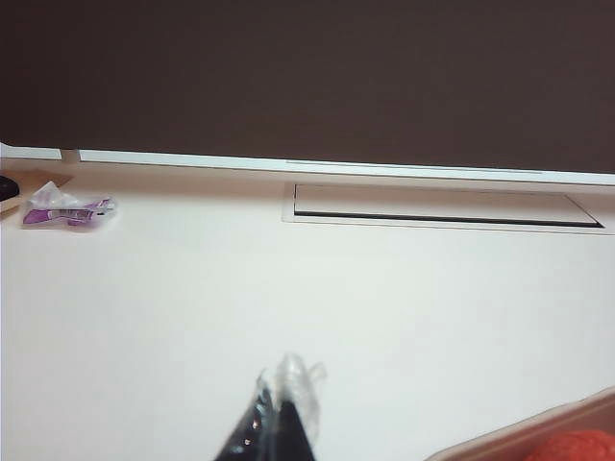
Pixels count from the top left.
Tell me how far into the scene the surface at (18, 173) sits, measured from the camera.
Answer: 22.6 inches
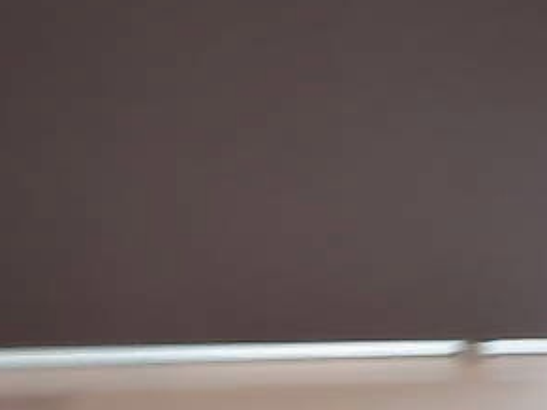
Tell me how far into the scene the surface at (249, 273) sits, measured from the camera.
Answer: 25.2 inches
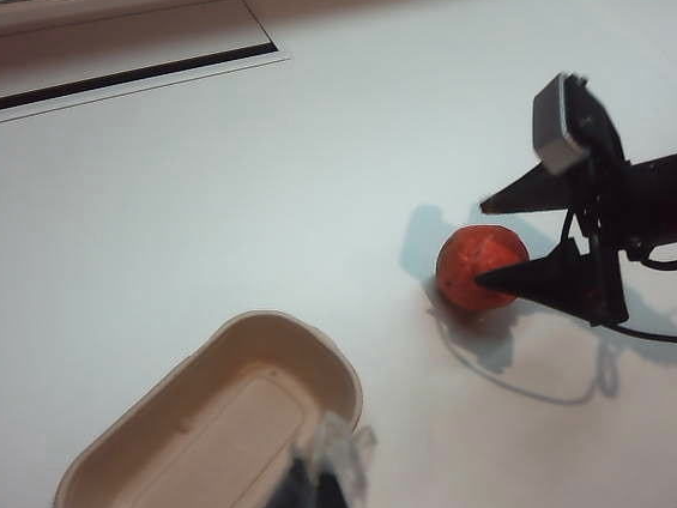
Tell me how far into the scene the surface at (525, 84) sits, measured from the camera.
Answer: 25.7 inches
